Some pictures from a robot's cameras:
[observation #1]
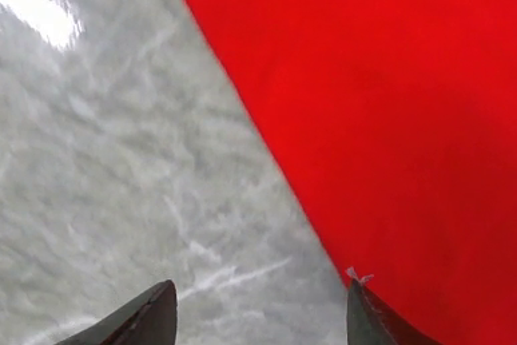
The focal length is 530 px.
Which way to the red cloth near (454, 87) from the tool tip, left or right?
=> The answer is right.
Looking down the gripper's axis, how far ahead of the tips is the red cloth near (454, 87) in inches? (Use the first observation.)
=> About 2.6 in.
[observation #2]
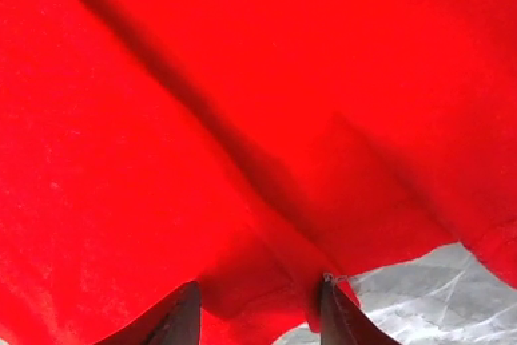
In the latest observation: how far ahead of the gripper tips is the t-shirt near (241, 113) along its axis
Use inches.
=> 0.6 in forward.
